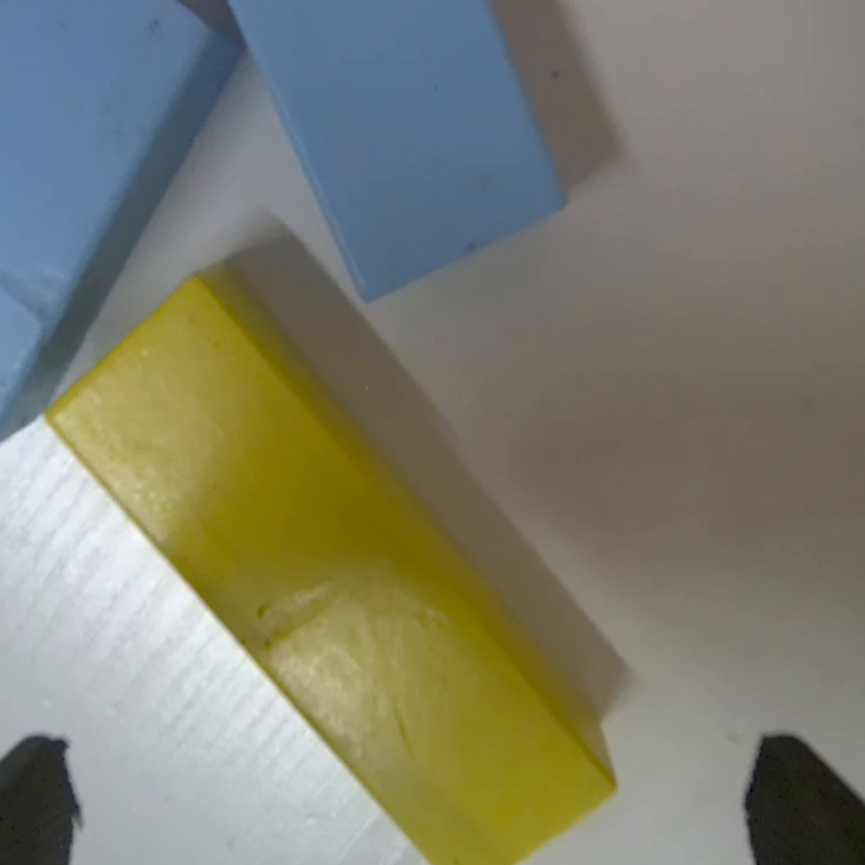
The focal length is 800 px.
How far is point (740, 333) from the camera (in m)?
0.12
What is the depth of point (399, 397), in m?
0.12
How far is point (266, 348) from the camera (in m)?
0.11
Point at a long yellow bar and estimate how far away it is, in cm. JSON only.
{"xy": [333, 589], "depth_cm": 11.1}
